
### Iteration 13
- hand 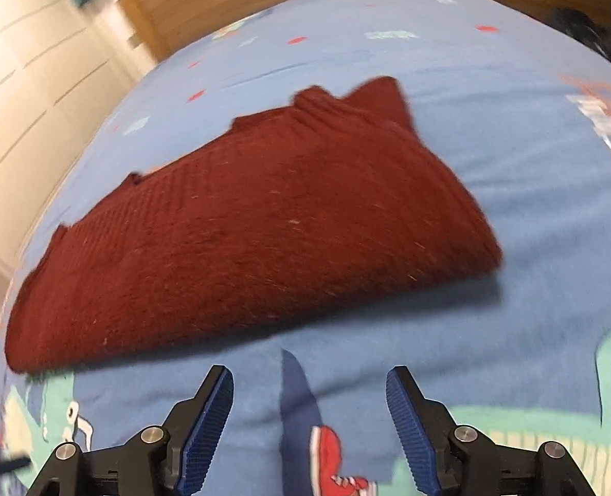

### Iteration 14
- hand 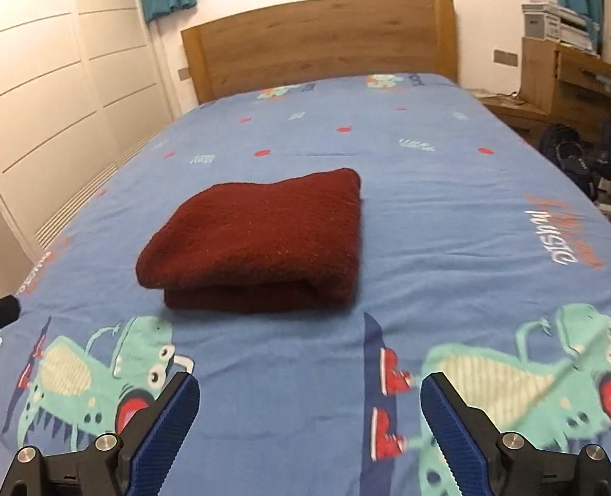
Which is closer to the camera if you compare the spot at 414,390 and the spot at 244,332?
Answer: the spot at 414,390
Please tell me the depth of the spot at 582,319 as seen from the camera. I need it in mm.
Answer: approx. 262 millimeters
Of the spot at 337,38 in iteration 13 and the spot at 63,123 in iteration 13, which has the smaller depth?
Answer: the spot at 337,38 in iteration 13
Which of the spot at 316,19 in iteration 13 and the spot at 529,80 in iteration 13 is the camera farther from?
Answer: the spot at 316,19 in iteration 13
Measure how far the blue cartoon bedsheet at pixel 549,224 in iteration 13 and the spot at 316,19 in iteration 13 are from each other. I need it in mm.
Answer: approx. 777 millimeters
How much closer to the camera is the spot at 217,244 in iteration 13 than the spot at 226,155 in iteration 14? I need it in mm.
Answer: 620 millimeters
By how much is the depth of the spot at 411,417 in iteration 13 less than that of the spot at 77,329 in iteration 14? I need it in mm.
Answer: 299 millimeters
